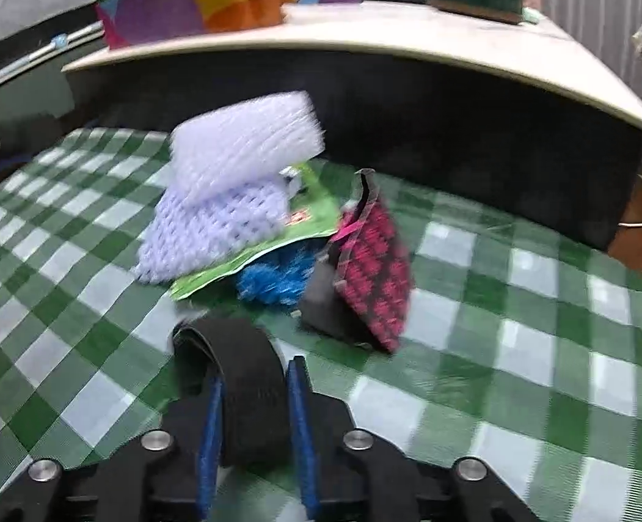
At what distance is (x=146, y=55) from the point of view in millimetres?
287

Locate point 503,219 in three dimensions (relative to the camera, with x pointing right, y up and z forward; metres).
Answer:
(0.123, 0.028, 0.229)

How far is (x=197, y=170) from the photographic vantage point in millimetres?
199

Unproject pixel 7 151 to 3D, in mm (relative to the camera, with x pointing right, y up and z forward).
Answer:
(-129, 50, 112)

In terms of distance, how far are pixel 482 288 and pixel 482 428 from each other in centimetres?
8.2

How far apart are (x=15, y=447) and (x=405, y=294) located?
214 millimetres

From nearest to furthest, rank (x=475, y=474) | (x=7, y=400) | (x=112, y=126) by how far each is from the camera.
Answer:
1. (x=475, y=474)
2. (x=7, y=400)
3. (x=112, y=126)

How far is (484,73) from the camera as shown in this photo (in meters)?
0.181

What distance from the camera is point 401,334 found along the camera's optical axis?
0.575 ft

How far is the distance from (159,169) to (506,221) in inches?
11.29

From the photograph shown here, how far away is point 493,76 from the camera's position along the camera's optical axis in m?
0.180

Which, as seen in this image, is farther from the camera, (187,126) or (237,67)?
(237,67)

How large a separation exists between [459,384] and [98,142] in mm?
436

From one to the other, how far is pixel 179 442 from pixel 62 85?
1443 millimetres

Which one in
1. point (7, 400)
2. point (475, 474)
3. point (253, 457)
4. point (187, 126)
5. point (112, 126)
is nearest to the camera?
point (475, 474)

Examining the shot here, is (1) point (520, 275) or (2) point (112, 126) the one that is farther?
(2) point (112, 126)

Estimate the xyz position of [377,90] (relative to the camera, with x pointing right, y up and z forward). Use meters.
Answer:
(0.040, 0.109, 0.223)

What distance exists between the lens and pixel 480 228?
0.229m

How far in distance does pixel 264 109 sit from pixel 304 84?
2.69 inches

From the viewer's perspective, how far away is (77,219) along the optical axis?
10.30 inches

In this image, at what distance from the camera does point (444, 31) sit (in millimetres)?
259

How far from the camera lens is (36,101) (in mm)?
932
